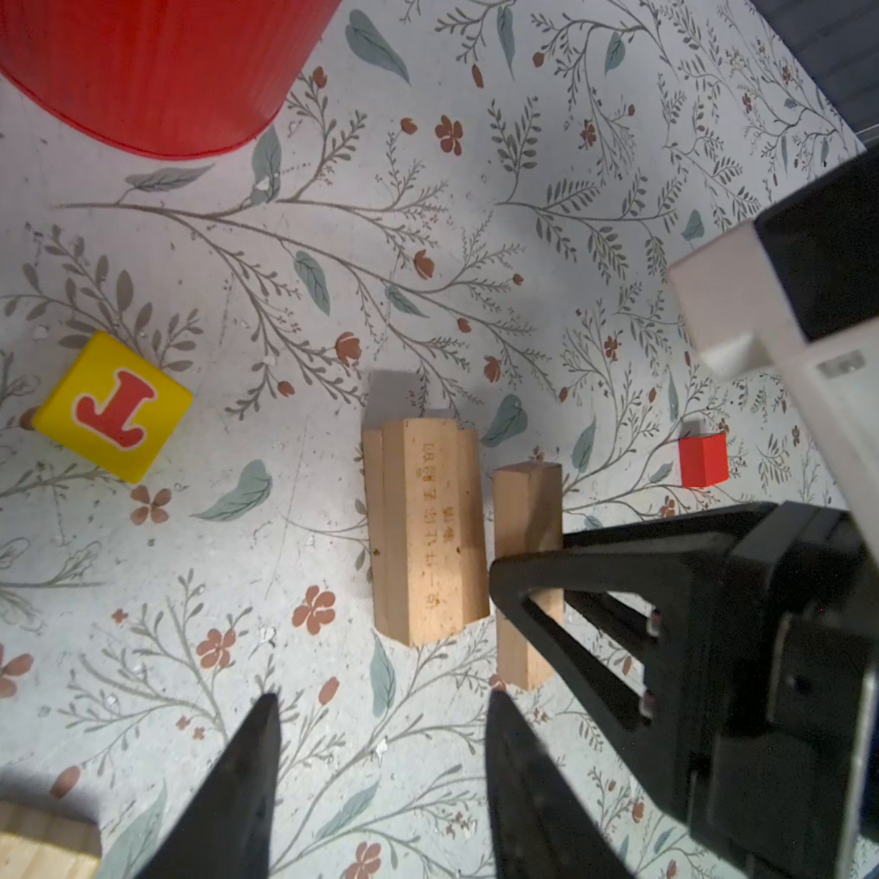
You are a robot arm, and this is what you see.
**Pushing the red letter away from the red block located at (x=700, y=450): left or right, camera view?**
left

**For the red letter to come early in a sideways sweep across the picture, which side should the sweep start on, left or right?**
left

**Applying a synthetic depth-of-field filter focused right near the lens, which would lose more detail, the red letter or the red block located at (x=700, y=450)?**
the red block

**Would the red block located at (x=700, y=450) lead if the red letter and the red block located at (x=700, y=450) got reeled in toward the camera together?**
no

